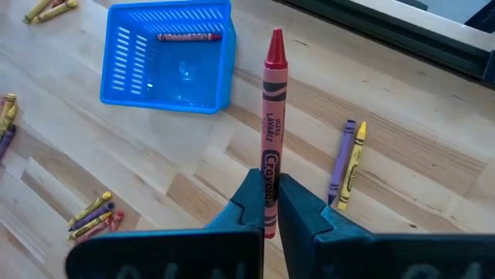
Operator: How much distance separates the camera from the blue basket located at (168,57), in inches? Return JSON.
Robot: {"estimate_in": 12.9}
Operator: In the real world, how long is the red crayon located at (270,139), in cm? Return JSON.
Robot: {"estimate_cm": 8.0}
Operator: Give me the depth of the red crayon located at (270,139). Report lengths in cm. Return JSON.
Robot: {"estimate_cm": 9.2}
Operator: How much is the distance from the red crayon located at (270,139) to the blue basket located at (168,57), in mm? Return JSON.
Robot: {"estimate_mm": 284}
